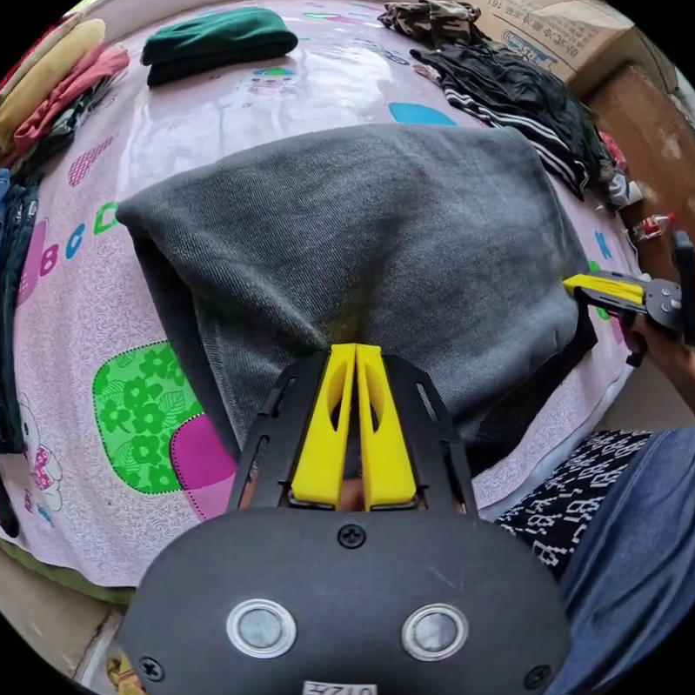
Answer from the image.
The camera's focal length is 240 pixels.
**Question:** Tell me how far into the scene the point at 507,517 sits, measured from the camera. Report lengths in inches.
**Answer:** It's 8.1 inches away.

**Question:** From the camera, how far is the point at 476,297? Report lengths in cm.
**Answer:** I'd say 20.5 centimetres.

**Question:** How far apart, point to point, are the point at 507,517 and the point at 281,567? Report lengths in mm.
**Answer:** My estimate is 299 millimetres.

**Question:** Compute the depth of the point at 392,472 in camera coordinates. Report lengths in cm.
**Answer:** Estimated at 6.7 centimetres.

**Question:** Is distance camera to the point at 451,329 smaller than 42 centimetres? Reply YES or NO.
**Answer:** YES

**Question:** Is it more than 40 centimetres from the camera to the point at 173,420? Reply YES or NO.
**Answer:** NO

